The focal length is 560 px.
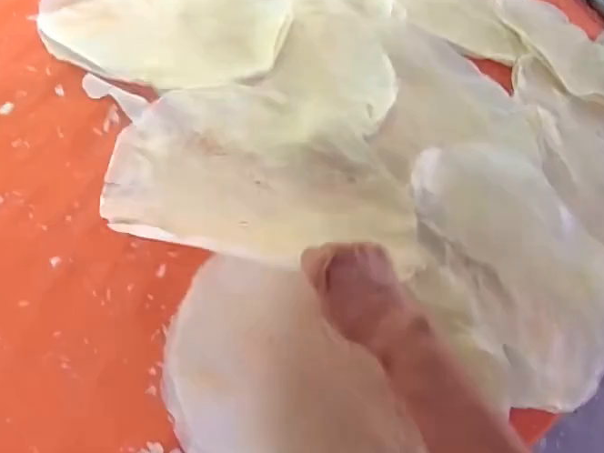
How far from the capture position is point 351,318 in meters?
0.428

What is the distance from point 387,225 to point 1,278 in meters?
0.430

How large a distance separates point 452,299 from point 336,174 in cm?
20.3

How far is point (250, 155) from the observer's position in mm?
671

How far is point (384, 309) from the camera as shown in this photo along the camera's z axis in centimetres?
42.5

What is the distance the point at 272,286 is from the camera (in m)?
0.557

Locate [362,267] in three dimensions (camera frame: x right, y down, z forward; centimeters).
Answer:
(4.9, 3.0, 44.2)

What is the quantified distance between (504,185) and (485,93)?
0.213m

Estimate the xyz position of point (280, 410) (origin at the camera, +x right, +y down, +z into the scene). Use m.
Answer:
(-0.016, 0.170, 0.507)

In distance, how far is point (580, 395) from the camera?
65.3cm

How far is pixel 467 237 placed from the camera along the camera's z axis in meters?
0.712

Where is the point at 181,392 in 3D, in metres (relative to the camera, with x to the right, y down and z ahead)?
(-0.108, 0.151, 0.486)

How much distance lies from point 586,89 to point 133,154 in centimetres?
98.0

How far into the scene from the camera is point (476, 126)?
851mm

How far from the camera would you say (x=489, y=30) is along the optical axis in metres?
1.057

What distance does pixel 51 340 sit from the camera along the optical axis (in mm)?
475
